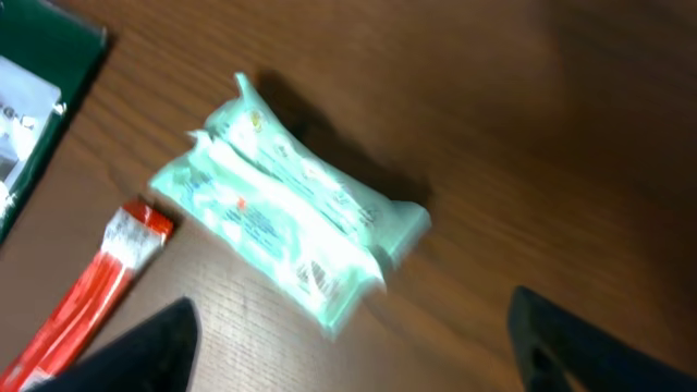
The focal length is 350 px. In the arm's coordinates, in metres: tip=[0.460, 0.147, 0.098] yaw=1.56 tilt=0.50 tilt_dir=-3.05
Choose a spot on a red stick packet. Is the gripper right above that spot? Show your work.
Red stick packet: at (138, 228)
Where the gripper would land: (355, 274)
Offset right in the picture ≈ -0.125 m
Offset up in the picture ≈ 0.022 m
Picture right, in the arm's axes = (cos(yaw), sin(yaw)) = (cos(1.56), sin(1.56)) = (0.011, 1.000)
Picture up, in the arm's axes = (-sin(yaw), cos(yaw)) = (-1.000, 0.011)
Move = offset right · picture right + offset up · picture up = -0.125 · (0.011, 1.000) + 0.022 · (-1.000, 0.011) = (-0.023, -0.125) m
Target = tip + move = (0.460, 0.147) + (-0.023, -0.125) = (0.437, 0.022) m
Distance to move = √((-0.023)² + (-0.125)²) = 0.127 m
Lined up (within 0.02 m)? 0.127 ≥ 0.02, so no
